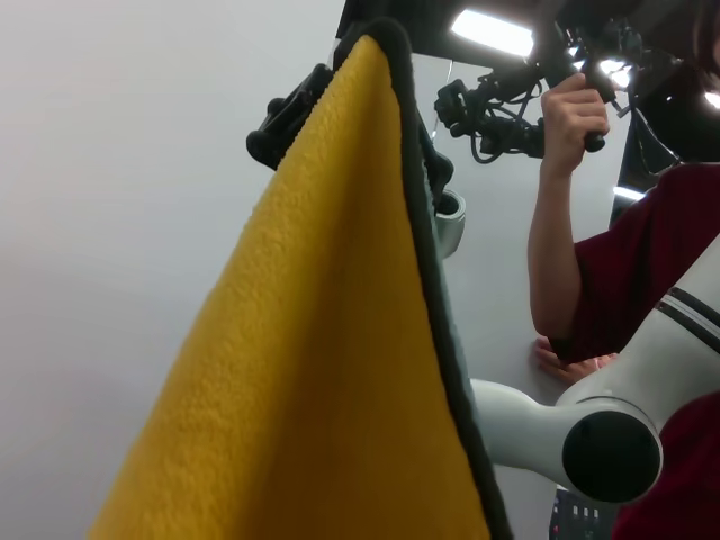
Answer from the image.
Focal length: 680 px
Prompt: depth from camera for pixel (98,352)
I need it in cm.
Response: Roughly 70.4 cm from the viewpoint.

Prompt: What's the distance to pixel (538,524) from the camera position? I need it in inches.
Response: It's 38.9 in away.

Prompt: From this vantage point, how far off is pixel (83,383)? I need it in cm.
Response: Roughly 69.8 cm from the viewpoint.

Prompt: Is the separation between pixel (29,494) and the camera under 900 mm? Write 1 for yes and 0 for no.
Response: 1

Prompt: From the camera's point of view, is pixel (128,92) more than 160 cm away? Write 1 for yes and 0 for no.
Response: 0

